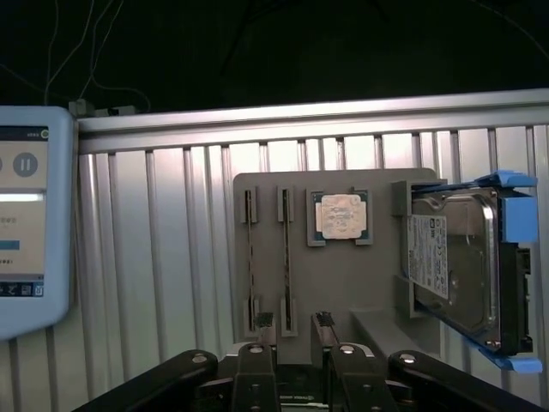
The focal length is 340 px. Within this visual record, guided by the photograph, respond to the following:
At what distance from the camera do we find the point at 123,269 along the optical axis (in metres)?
0.35

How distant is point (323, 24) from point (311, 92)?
24.8 centimetres

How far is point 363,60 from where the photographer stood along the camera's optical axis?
117.9 centimetres

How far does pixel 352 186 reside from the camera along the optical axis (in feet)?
1.11

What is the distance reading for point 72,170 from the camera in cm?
33.3

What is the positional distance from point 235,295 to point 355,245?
134 mm

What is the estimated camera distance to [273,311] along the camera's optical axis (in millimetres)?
341

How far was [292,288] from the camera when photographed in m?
0.34

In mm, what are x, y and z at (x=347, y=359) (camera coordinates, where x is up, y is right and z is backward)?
(-44, 22, -98)

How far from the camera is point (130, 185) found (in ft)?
1.17

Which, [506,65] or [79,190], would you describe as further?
[506,65]

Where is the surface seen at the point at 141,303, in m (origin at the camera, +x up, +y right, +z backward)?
(-0.098, -0.139, -0.354)

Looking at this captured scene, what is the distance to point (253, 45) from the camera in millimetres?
1183

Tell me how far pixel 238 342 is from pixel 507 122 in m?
0.36

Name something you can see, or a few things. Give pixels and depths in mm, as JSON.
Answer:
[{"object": "tablet", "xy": [27, 215], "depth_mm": 325}]

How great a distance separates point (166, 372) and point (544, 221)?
407 millimetres

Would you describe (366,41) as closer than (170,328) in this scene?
No

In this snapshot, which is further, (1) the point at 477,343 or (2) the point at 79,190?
(2) the point at 79,190
